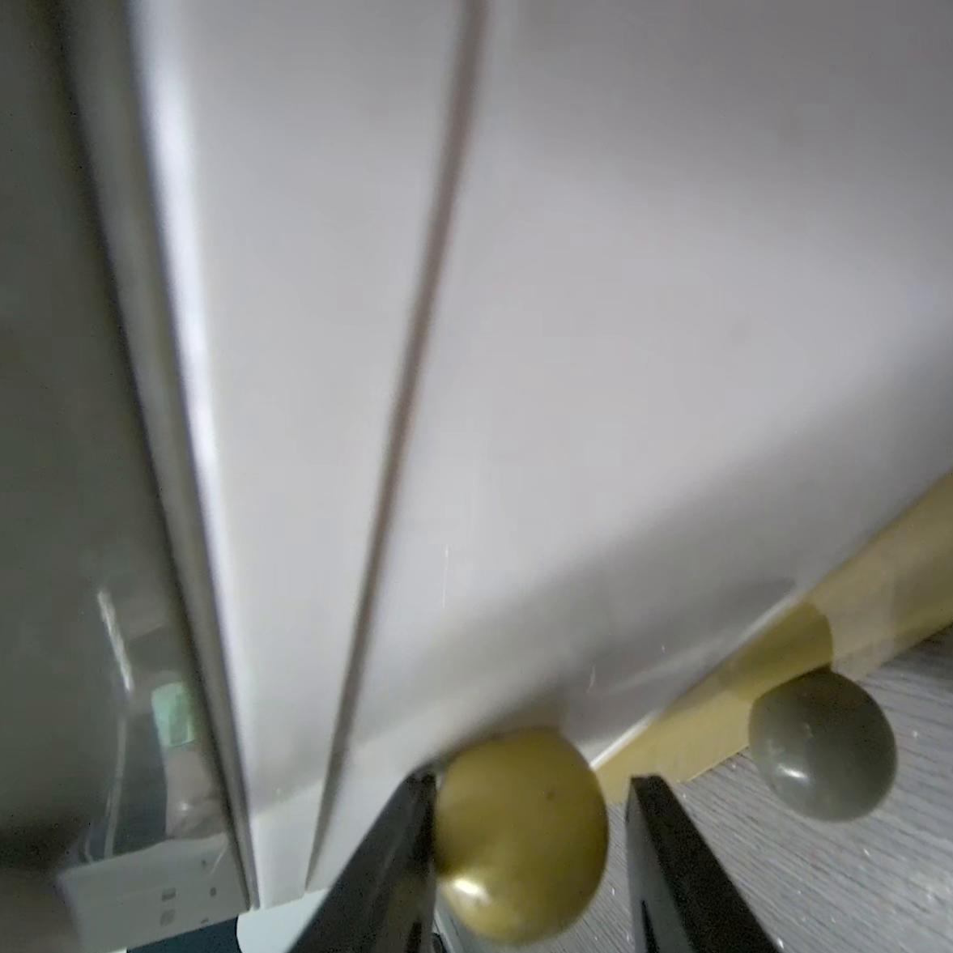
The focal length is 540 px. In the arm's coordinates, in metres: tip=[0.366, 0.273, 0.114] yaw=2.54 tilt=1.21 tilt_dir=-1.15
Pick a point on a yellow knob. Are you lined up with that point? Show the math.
Yellow knob: at (518, 801)
Where the gripper would land if lowered straight down: (907, 718)
Error right in the picture ≈ 0.013 m, ignoring height (the point only appears left of the landing spot because of the viewpoint)
Error up in the picture ≈ 0.008 m, ignoring height (the point only appears below the landing spot because of the viewpoint)
Picture right, in the arm's axes = (cos(yaw), sin(yaw)) = (cos(2.54), sin(2.54)) = (-0.824, 0.566)
Picture up, in the arm's axes = (-sin(yaw), cos(yaw)) = (-0.566, -0.824)
Move = error right · picture right + error up · picture up = 0.013 · (-0.824, 0.566) + 0.008 · (-0.566, -0.824) = (-0.015, 0.001) m
New position = tip + move = (0.366, 0.273) + (-0.015, 0.001) = (0.351, 0.274) m
Length of the move = √((-0.015)² + 0.001²) = 0.015 m
Lined up (within 0.02 m)? 0.015 < 0.02, so yes
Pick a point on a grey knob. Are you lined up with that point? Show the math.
Grey knob: at (821, 737)
Where the gripper would land if lowered straight down: (907, 718)
Error right in the picture ≈ 0.011 m, ignoring height (the point only appears left of the landing spot because of the viewpoint)
Error up in the picture ≈ 0.007 m, ignoring height (the point only appears below the landing spot because of the viewpoint)
Picture right, in the arm's axes = (cos(yaw), sin(yaw)) = (cos(2.54), sin(2.54)) = (-0.824, 0.566)
Picture up, in the arm's axes = (-sin(yaw), cos(yaw)) = (-0.566, -0.824)
Move = error right · picture right + error up · picture up = 0.011 · (-0.824, 0.566) + 0.007 · (-0.566, -0.824) = (-0.013, 0.000) m
New position = tip + move = (0.366, 0.273) + (-0.013, 0.000) = (0.353, 0.273) m
Length of the move = √((-0.013)² + 0.000²) = 0.013 m
Lined up (within 0.02 m)? 0.013 < 0.02, so yes
